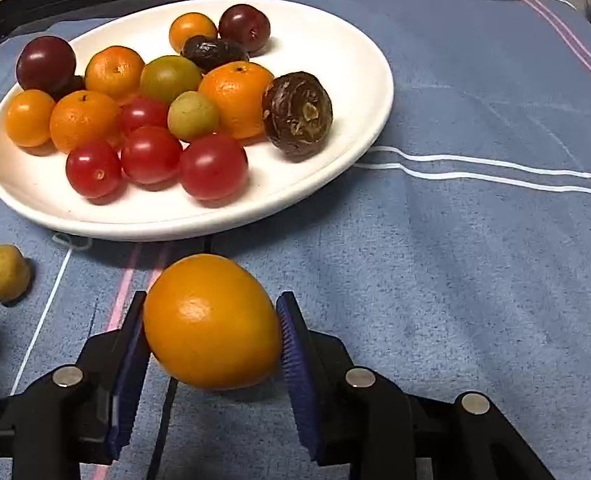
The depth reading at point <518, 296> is 15.4 centimeters.
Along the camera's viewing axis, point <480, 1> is 34.8 centimeters out.
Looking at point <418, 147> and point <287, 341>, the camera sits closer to point <287, 341>.
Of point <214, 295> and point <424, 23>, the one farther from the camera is point <424, 23>.
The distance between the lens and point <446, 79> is 25.3 centimeters.
